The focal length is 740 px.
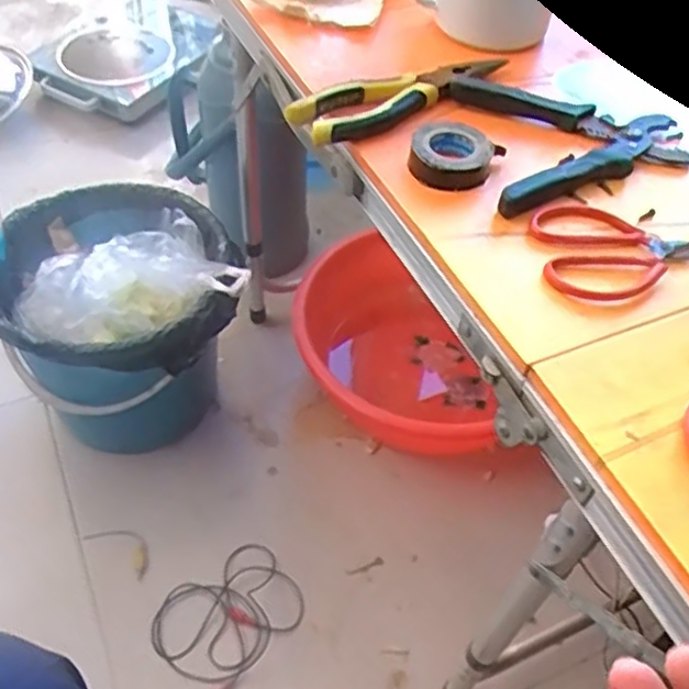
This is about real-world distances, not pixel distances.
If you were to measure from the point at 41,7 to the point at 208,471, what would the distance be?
3.065ft

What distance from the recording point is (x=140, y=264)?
0.79 meters

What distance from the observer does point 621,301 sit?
0.42 meters

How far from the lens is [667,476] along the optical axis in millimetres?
355

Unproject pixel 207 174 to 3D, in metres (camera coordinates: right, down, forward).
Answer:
(-0.184, -0.229, 0.991)

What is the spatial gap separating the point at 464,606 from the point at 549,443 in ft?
1.71

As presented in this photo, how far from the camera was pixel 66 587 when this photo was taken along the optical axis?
0.83 m

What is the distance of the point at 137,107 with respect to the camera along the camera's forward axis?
1.21m

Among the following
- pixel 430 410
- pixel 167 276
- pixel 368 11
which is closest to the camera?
pixel 368 11

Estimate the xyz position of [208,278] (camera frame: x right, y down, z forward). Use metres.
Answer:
(-0.145, -0.070, 0.784)

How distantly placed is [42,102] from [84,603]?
817 mm

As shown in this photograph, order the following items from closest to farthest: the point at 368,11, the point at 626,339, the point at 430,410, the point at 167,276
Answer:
the point at 626,339 < the point at 368,11 < the point at 167,276 < the point at 430,410

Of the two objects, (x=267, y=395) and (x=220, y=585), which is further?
(x=267, y=395)

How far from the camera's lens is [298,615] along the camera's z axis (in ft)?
2.74

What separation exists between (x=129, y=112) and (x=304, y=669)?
2.981ft

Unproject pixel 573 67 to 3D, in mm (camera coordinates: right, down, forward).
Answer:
(182, -221, 591)

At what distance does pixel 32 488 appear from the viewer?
2.918ft

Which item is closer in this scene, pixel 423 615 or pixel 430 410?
pixel 423 615

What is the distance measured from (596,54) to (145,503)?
68.8 cm

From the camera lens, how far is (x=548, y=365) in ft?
1.28

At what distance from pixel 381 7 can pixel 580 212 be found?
26.6cm

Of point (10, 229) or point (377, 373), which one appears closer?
point (10, 229)

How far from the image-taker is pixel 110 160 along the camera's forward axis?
1254 millimetres
